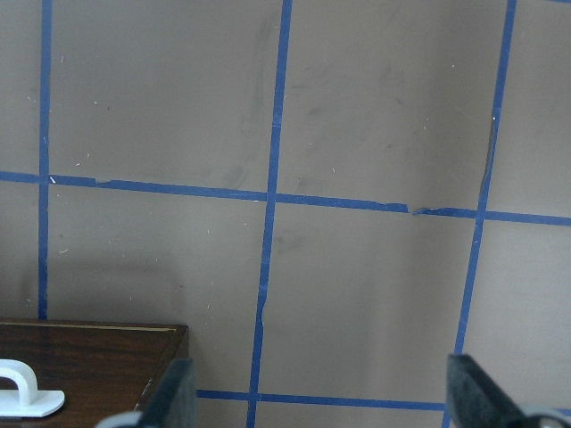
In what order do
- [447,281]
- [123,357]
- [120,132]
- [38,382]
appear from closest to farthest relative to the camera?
1. [38,382]
2. [123,357]
3. [120,132]
4. [447,281]

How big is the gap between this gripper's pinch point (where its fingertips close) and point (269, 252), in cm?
30.3

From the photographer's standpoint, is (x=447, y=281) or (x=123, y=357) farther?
(x=447, y=281)

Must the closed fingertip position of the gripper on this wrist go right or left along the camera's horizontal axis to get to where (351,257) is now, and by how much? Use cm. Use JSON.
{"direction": "right", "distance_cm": 6.1}

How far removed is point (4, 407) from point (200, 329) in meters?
0.19

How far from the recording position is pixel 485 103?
0.45 m

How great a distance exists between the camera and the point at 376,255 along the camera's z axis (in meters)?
0.47

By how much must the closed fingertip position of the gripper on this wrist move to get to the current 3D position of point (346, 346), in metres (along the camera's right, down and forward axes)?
(0.057, 0.094, 0.321)

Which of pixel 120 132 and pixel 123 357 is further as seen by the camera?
pixel 120 132

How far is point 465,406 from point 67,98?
1.473 feet

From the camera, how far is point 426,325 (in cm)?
48.2

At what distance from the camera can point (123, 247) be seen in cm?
45.4

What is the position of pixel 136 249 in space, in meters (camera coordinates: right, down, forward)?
(-0.164, 0.037, 0.455)

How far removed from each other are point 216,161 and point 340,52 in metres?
0.17

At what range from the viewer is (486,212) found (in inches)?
18.28

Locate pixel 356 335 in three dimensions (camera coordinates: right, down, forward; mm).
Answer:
(81, 139, 480)

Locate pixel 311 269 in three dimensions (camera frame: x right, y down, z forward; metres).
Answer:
(0.028, 0.061, 0.466)

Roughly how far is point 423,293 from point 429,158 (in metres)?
0.15

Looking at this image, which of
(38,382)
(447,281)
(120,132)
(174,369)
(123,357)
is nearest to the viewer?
(174,369)

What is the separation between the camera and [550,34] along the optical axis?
0.44m

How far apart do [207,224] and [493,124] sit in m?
0.33

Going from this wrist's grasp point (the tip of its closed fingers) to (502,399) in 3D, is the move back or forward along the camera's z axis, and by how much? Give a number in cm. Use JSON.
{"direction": "back", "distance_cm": 4.8}

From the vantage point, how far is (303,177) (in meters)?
0.45

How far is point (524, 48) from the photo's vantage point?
17.24 inches

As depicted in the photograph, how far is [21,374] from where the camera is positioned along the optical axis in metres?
0.33

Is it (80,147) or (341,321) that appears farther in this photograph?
(341,321)

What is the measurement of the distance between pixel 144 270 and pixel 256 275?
123mm
